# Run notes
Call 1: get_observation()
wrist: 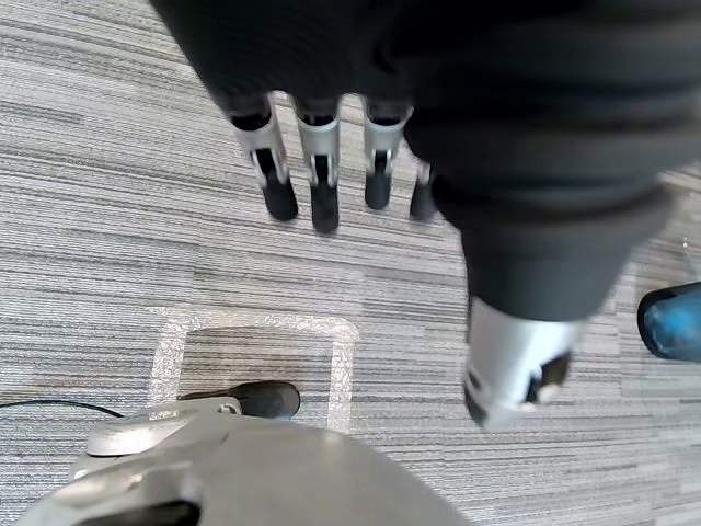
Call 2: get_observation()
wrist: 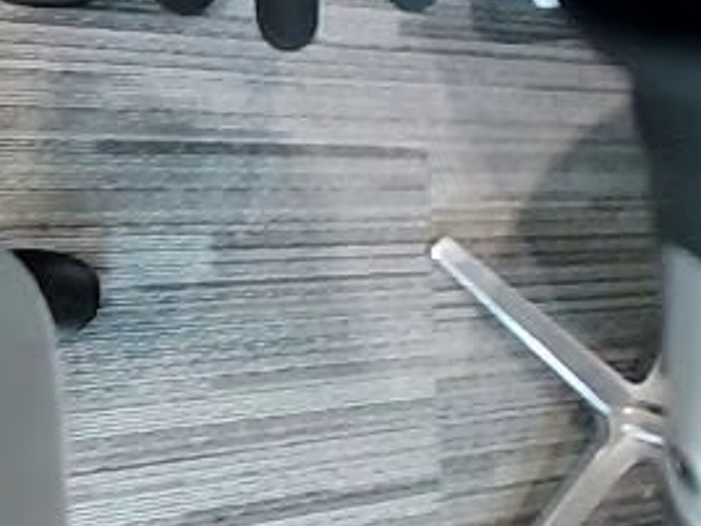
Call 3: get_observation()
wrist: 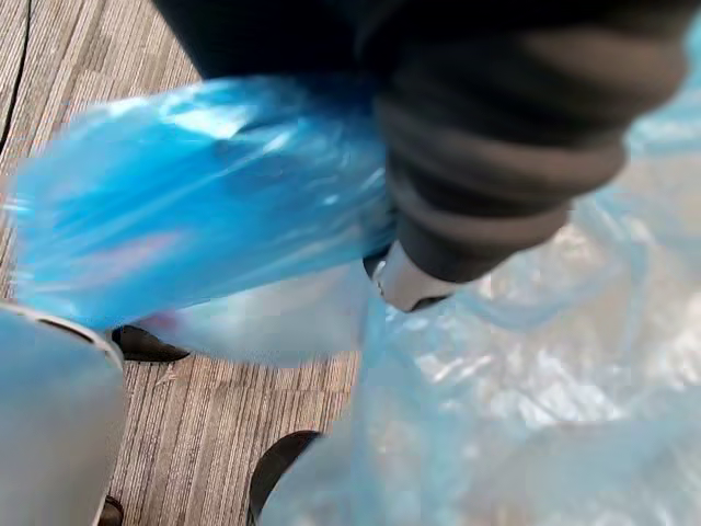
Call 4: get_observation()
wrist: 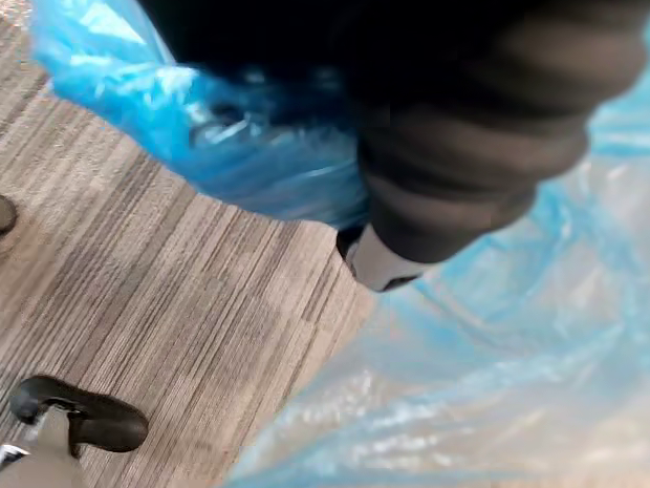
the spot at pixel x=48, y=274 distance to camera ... 46cm
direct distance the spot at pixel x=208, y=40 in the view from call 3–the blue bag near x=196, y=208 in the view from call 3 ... 4cm
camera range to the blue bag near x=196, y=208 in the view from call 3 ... 8cm
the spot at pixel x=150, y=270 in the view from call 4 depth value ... 52cm
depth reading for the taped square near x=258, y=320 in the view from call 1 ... 55cm
